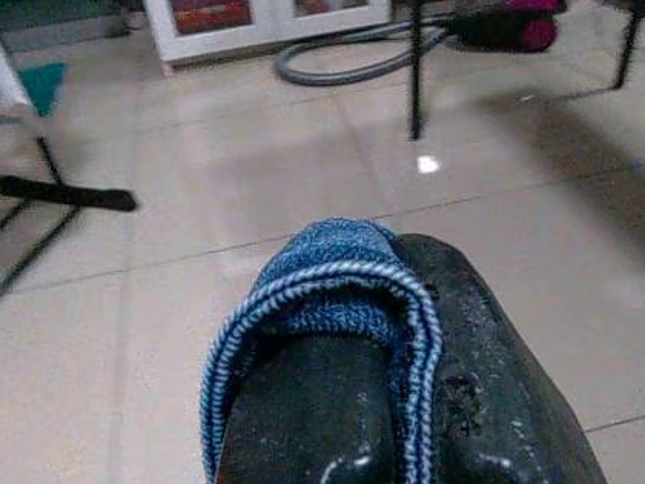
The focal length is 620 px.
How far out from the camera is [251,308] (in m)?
0.06

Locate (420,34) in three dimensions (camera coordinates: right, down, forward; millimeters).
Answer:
(195, -417, 1230)

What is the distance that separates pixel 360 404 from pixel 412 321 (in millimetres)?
11

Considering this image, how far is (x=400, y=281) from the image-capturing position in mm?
64

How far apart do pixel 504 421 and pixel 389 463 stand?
12 mm

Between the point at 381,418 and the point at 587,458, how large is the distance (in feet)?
0.07

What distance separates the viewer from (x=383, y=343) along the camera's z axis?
0.06 m

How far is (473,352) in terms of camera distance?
64 mm

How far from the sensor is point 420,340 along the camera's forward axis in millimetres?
63

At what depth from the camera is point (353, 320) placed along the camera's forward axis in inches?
2.52

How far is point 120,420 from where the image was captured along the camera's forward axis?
0.96 meters

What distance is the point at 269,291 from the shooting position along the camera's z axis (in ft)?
0.21

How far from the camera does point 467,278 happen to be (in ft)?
0.25

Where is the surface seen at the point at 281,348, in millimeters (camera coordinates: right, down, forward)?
(-4, 11, 64)

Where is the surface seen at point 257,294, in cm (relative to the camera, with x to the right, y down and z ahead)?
(-0.7, 0.5, 6.4)
